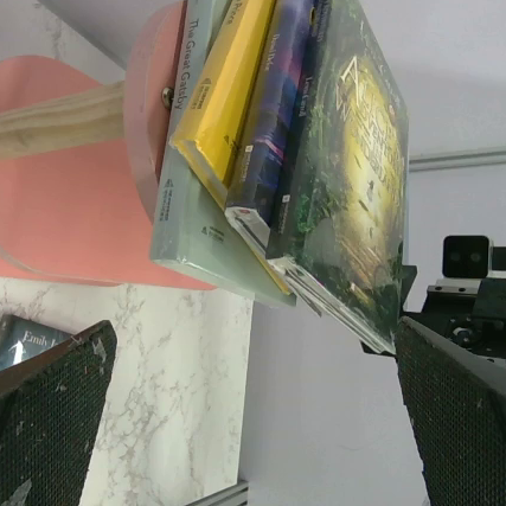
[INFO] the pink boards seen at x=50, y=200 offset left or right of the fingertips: 16 cm to the left.
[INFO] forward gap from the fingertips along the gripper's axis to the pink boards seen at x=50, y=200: 19 cm.
